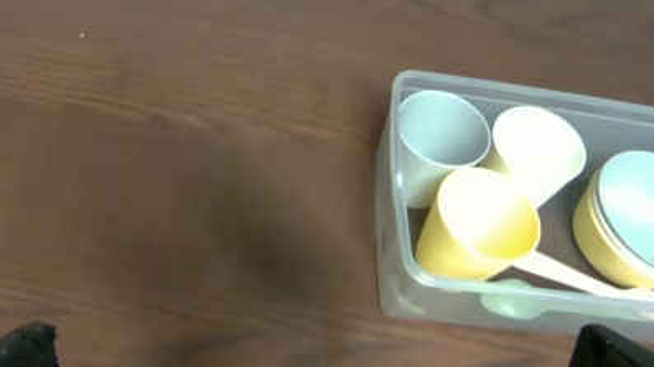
The distance from the camera to the surface at <587, 361> is four inches.
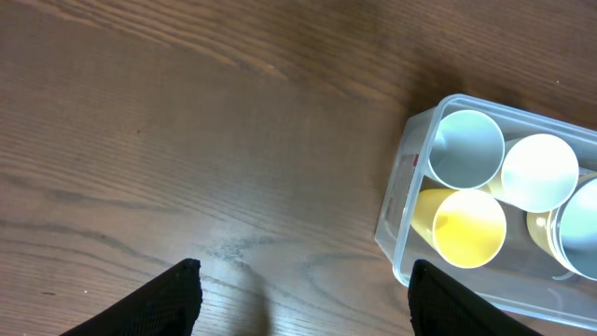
The distance from the camera to the surface at <579, 82> is fifteen inches.
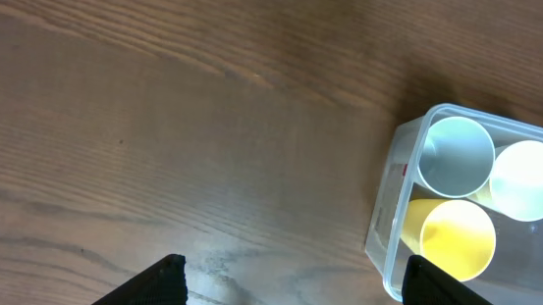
The distance from the camera to the surface at <215, 4> is fifteen inches.
